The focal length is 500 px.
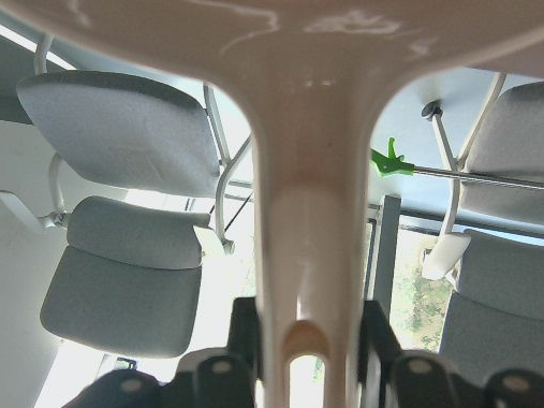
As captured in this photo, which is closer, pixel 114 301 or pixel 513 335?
pixel 513 335

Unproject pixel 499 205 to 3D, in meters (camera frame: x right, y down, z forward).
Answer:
(0.595, 0.004, 1.302)

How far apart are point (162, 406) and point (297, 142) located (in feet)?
0.248

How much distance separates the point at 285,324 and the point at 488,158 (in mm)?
1165

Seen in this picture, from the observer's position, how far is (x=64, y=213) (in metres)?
1.412

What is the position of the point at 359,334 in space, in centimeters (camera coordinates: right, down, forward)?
(2.5, 3.7, 13.9)

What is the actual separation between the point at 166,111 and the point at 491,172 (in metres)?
0.781

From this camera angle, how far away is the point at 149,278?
136.8cm

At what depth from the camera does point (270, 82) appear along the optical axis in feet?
0.466

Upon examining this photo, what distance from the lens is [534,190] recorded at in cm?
122.6

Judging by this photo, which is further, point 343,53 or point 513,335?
point 513,335

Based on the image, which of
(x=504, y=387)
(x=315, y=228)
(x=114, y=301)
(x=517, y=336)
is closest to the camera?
(x=504, y=387)

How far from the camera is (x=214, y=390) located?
0.316ft

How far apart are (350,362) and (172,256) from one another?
126.3 cm

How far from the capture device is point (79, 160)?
1.228 metres

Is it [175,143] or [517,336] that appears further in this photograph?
[517,336]

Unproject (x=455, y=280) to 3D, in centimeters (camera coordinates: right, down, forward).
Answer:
(47.2, 19.8, 127.6)

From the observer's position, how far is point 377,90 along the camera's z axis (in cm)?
14.1

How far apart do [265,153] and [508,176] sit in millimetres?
1216

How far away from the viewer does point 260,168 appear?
14.0 cm

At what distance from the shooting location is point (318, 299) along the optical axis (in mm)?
137

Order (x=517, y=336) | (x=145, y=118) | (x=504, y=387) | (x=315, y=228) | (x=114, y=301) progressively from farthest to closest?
(x=114, y=301) > (x=517, y=336) > (x=145, y=118) > (x=315, y=228) > (x=504, y=387)
